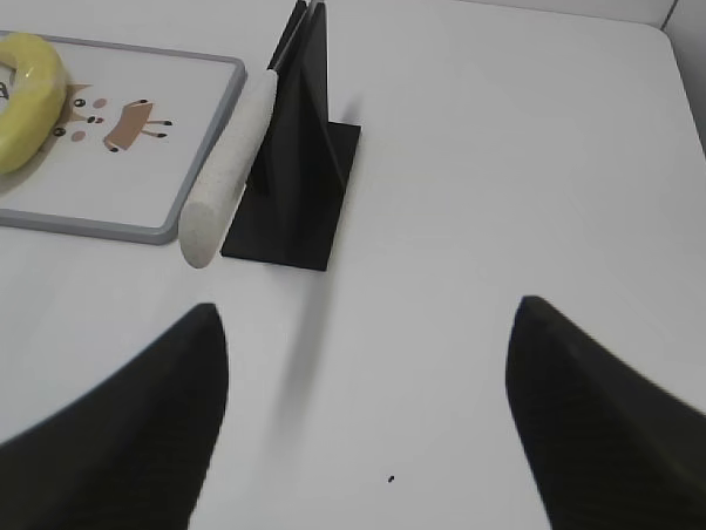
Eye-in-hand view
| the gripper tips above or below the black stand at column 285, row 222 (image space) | below |
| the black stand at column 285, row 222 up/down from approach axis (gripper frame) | down 9.0 cm |
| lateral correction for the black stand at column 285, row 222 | left |
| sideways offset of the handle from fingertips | left 6.9 cm |
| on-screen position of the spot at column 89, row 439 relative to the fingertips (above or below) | below |
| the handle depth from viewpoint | 25.8 cm |
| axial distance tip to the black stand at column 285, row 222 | 27.0 cm |
